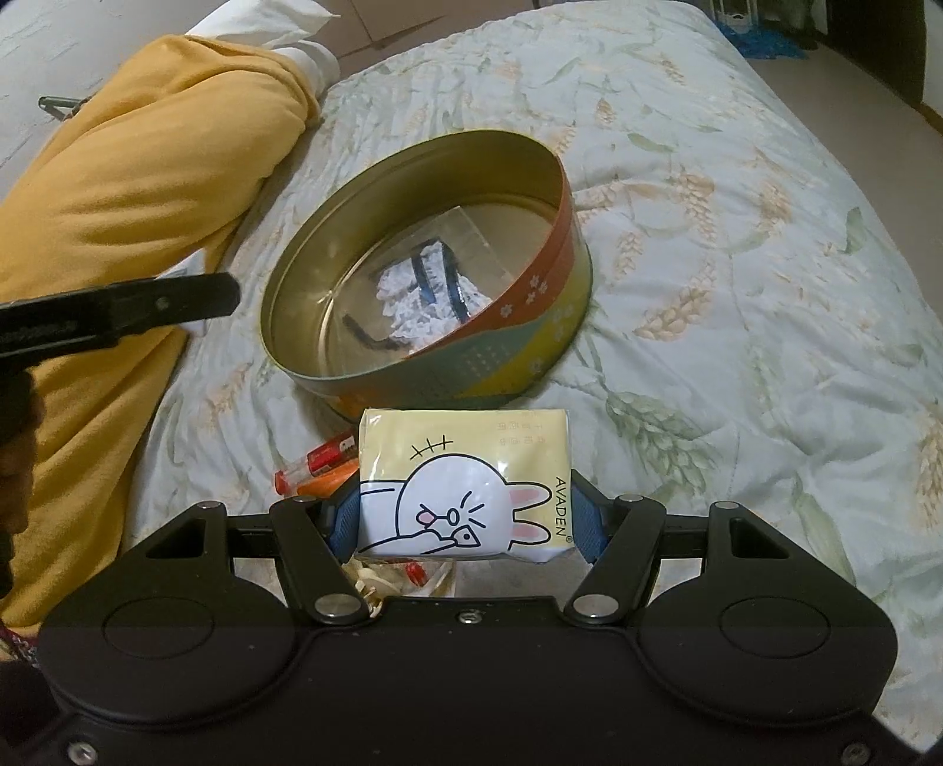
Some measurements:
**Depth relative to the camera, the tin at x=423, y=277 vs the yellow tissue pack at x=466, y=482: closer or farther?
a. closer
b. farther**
b.

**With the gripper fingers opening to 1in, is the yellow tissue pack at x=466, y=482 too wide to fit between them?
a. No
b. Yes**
b.

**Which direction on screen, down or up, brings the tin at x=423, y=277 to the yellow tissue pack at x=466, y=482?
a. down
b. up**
a.

